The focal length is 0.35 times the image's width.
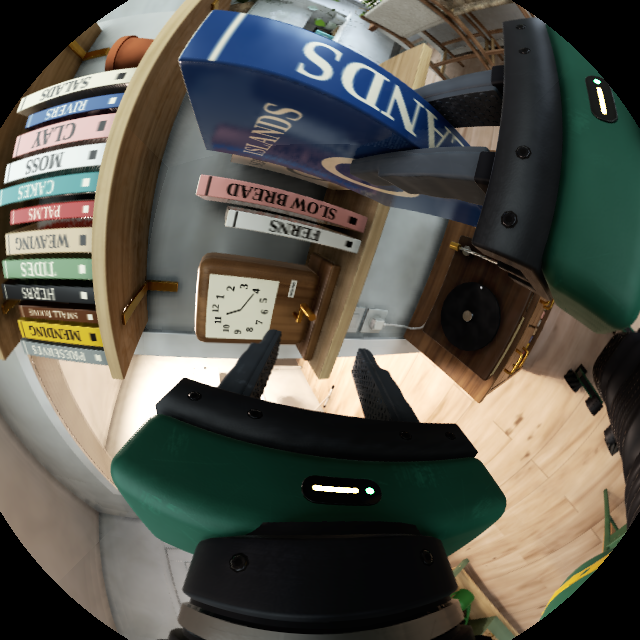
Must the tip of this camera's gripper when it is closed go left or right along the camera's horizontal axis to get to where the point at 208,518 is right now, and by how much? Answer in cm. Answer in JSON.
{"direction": "left", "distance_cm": 2.0}

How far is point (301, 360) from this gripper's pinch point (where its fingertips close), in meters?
3.302

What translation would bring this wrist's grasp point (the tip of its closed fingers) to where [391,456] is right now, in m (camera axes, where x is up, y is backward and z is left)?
(-0.013, 0.128, -0.023)

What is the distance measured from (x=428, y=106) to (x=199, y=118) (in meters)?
0.124

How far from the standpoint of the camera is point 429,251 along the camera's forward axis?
2.159 feet

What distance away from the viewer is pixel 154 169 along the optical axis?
0.836 feet

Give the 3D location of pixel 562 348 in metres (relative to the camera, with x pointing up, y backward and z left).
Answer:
(-0.148, -0.665, -1.257)

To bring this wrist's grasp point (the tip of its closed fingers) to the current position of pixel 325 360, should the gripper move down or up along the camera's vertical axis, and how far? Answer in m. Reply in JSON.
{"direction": "down", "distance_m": 0.047}

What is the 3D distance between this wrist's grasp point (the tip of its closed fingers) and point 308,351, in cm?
25.3

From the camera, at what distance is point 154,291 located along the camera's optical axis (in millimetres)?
392

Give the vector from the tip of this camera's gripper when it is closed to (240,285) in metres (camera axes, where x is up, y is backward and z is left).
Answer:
(0.080, -0.142, 0.119)

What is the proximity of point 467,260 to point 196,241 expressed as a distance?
0.664m

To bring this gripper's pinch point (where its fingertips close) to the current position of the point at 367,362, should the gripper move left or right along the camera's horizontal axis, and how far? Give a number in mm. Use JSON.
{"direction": "right", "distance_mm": 36}

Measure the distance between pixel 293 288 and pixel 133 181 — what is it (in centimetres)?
31.2

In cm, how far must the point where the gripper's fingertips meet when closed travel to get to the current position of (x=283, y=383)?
300.7

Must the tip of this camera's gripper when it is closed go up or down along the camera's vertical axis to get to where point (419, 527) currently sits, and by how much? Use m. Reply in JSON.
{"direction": "down", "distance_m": 0.020}

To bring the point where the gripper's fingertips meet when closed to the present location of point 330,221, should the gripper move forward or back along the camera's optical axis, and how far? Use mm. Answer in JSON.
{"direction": "forward", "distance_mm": 112}

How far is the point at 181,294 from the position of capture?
0.424m

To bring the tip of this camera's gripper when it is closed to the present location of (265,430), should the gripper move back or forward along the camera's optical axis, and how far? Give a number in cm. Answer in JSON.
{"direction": "back", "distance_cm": 12.7}

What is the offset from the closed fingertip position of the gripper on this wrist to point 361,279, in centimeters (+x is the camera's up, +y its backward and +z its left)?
(9.2, -16.7, -6.8)
